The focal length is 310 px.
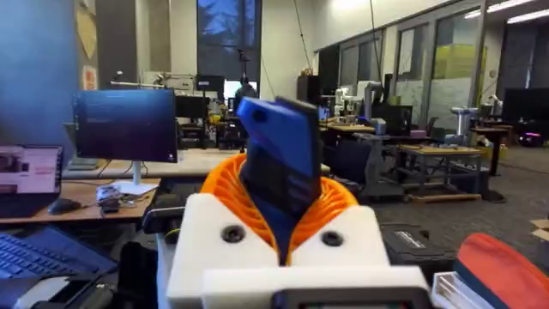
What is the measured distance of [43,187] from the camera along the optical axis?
61.37 inches

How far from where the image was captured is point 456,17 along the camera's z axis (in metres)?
4.876

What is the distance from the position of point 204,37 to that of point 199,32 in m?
0.143

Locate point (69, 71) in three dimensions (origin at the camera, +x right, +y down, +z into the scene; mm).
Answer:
(-1991, -747, 2980)

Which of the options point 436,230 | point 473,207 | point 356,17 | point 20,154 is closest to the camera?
point 20,154

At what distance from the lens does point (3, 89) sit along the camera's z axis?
289.1cm

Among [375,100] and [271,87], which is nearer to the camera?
[375,100]

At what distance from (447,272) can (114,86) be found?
4.446 meters

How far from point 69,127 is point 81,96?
23.25 inches

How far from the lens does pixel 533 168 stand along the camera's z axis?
574.2 cm

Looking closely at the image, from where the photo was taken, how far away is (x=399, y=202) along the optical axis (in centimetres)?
410.9

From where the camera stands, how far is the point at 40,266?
0.702 metres

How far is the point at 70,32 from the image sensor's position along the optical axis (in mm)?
2945

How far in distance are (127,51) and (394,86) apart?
14.956 feet

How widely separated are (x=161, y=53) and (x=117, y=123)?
486.6 centimetres

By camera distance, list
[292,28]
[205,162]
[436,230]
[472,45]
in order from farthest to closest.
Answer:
[292,28], [472,45], [436,230], [205,162]

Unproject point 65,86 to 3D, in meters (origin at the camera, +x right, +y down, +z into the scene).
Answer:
(-2.028, -0.609, 2.987)

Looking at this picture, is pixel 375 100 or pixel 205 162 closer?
pixel 205 162

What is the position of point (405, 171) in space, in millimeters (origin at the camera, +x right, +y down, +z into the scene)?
(1836, 306, 4537)

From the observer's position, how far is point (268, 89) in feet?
23.173

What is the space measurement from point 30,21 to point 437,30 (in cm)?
543.9

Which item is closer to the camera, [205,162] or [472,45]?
[205,162]

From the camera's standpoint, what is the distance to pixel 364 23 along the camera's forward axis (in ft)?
20.156
